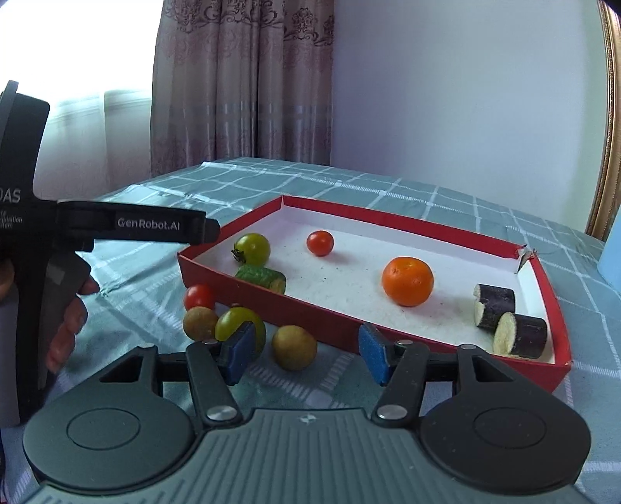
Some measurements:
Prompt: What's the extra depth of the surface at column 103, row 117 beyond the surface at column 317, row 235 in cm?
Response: 41.8

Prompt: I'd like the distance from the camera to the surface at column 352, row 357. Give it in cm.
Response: 18.6

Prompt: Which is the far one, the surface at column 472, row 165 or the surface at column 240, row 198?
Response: surface at column 472, row 165

